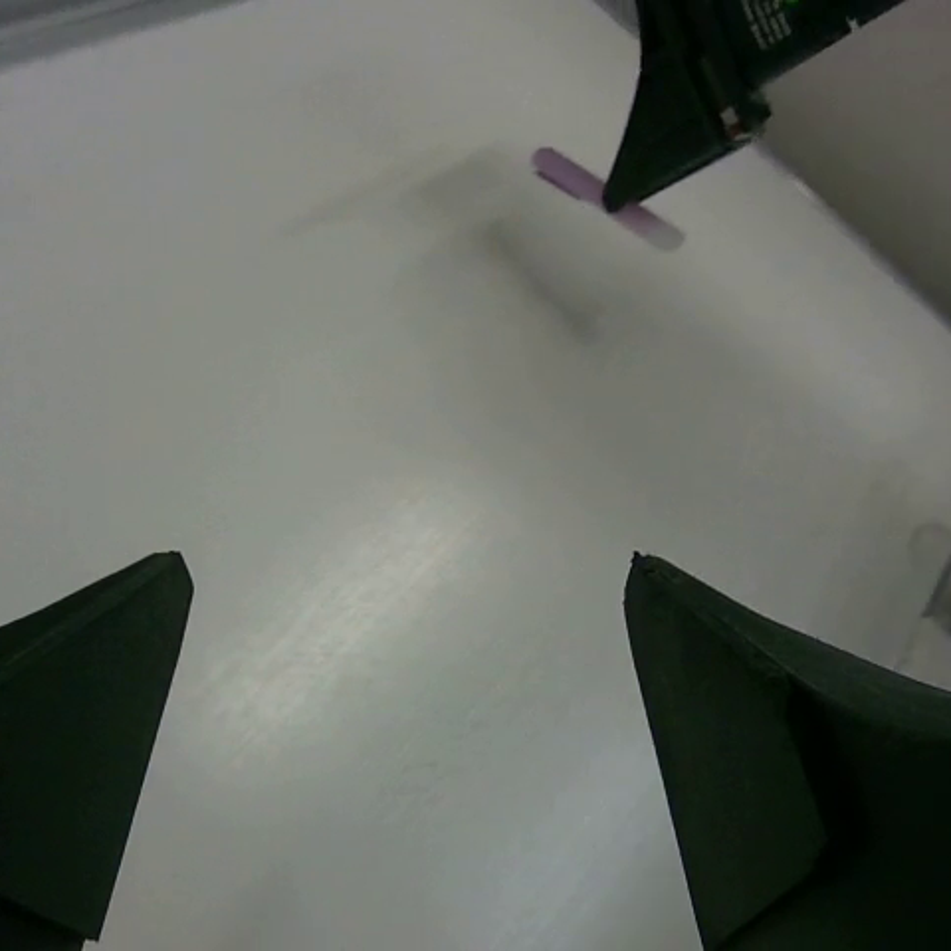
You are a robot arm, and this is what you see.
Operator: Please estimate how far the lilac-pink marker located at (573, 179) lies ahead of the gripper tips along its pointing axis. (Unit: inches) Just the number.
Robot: 15.9
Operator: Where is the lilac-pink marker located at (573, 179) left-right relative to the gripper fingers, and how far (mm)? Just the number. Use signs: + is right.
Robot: +104
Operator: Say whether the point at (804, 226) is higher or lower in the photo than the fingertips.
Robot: higher
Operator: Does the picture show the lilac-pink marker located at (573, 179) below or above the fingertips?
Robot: above
